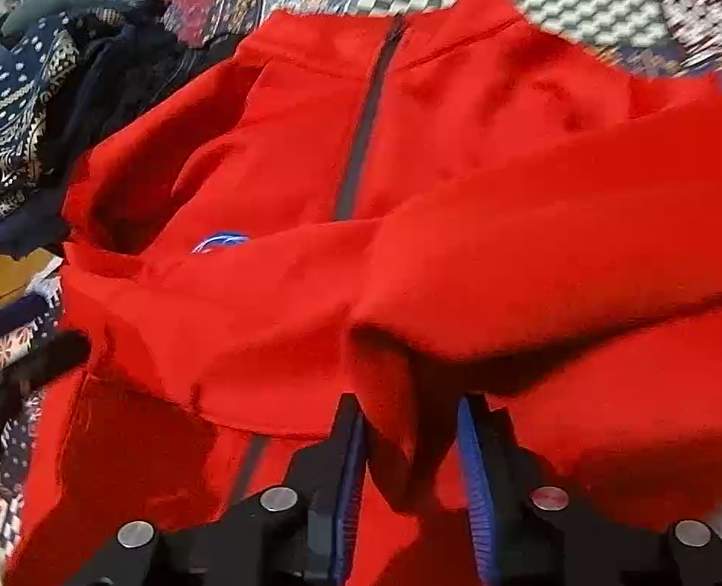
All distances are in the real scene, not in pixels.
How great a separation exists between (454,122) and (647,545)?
10.14 inches

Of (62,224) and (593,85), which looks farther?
(62,224)

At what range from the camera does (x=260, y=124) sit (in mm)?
322

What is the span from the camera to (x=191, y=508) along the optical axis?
8.43 inches

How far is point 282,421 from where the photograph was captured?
0.701ft

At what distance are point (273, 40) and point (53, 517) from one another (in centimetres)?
38.7

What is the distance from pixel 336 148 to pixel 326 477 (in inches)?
9.65

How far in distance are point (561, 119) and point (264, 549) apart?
0.848ft

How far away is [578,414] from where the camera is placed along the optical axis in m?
0.12

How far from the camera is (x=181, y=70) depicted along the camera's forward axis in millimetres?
396

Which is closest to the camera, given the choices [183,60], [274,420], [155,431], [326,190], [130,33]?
[274,420]

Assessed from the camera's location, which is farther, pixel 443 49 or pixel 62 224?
pixel 62 224

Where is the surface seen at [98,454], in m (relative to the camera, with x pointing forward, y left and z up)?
(0.263, 0.175, -0.105)

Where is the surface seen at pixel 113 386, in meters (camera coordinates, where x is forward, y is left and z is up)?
(0.286, 0.170, -0.063)

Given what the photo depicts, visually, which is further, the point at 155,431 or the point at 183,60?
the point at 183,60

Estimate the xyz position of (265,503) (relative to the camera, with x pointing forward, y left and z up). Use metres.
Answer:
(0.078, 0.018, -0.038)

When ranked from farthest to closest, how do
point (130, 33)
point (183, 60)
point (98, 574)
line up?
point (183, 60)
point (130, 33)
point (98, 574)

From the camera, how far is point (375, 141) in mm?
287

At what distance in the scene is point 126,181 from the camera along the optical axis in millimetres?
320

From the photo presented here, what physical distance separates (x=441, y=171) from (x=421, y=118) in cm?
4.3

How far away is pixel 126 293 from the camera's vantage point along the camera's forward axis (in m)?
0.29

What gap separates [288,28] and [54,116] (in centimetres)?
19.6

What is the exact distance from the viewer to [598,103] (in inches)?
9.04
